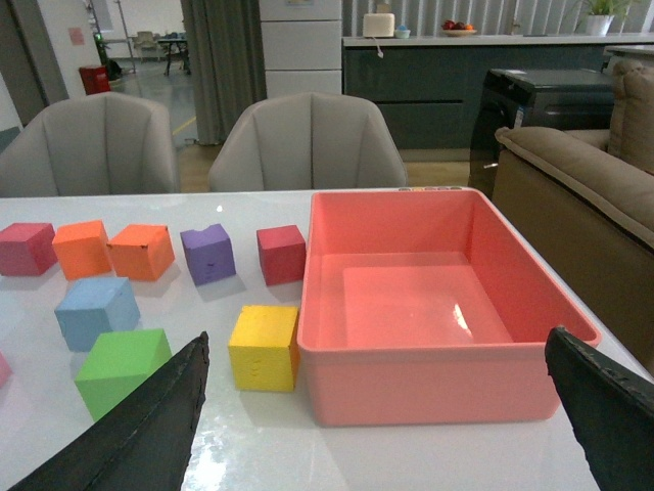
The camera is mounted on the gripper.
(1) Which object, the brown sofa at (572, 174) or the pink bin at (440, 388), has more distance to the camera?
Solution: the brown sofa
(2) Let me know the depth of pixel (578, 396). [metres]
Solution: roughly 0.087m
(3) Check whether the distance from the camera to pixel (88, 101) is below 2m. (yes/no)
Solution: yes
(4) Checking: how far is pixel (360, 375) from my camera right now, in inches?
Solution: roughly 13.1in
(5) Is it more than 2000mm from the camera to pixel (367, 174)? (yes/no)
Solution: no
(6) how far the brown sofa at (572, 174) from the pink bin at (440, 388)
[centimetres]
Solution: roughly 115.6cm
